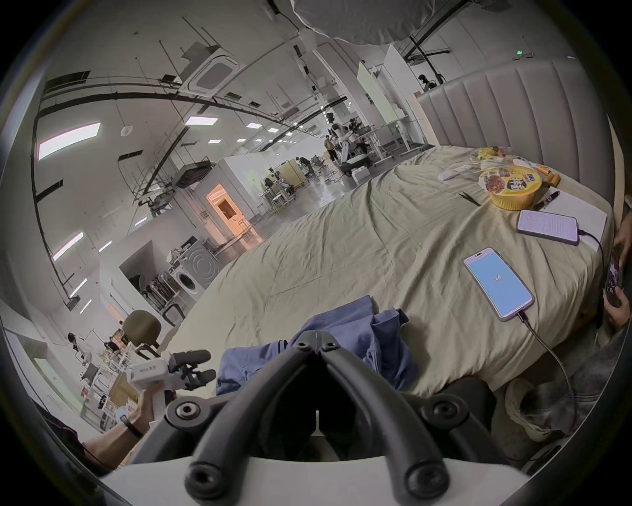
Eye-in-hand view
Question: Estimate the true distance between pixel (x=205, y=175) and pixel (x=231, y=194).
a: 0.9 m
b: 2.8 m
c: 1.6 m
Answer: c

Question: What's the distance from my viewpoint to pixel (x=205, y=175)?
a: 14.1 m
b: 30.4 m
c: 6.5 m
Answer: c

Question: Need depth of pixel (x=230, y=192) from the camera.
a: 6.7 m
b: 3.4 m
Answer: a

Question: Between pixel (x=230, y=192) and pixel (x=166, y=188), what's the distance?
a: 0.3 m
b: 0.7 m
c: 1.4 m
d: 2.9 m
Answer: d

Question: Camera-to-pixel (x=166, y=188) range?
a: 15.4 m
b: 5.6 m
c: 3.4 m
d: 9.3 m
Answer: b

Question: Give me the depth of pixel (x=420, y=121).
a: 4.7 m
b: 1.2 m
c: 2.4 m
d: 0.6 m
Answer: c

